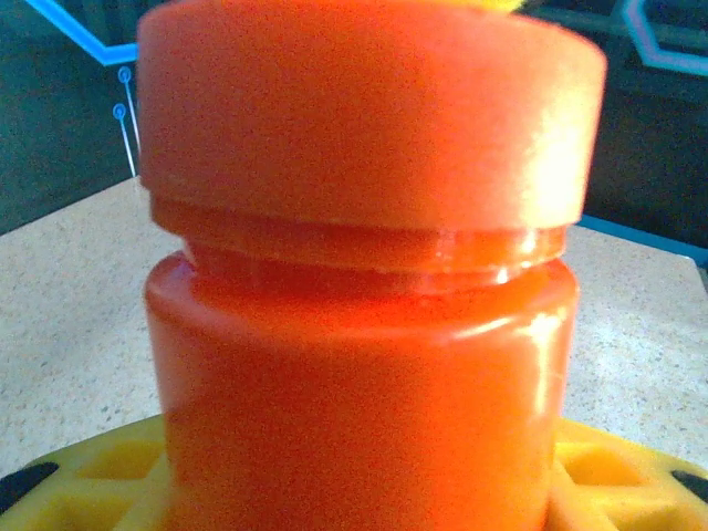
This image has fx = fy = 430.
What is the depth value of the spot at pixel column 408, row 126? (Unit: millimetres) 43 mm
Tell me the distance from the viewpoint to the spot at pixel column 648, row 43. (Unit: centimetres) 50.7 cm
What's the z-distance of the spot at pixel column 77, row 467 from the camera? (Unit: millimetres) 62 mm
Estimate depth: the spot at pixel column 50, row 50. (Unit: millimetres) 432 mm
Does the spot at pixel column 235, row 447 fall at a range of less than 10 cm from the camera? yes
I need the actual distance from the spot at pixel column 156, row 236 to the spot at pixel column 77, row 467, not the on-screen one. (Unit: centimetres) 44.8 cm
